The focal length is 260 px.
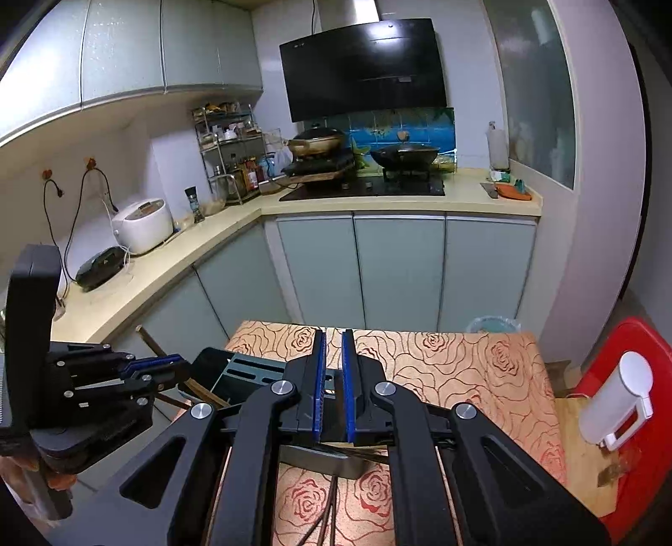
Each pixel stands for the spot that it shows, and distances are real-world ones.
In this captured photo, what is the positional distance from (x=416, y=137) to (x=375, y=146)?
9.55 inches

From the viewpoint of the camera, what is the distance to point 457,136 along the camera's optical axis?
1.134 meters

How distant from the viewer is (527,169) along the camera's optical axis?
80.3 cm

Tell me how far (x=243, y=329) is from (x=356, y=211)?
64.7 cm

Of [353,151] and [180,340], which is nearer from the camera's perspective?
[180,340]

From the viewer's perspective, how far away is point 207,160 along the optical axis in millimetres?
1222

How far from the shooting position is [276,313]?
134.7cm

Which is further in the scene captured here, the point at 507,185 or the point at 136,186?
the point at 136,186

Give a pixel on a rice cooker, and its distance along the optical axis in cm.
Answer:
(143,227), 84.4 cm

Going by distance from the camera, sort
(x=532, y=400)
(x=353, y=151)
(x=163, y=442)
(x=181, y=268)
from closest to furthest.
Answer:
(x=163, y=442)
(x=532, y=400)
(x=181, y=268)
(x=353, y=151)

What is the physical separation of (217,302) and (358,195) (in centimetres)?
71.2

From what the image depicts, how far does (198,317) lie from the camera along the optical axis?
2.777 feet

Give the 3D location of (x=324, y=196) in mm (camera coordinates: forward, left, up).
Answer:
(1095, 41, 346)

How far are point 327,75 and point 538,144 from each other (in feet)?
3.504

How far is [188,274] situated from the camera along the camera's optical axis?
0.799m

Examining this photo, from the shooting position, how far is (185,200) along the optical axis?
112.2cm

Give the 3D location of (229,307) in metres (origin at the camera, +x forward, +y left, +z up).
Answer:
(0.998, 0.430, -0.129)

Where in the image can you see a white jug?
[618,408]

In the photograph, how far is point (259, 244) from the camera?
3.854ft

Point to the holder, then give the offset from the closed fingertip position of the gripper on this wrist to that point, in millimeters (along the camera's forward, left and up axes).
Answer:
(235, 370), offset (134, 111, -70)
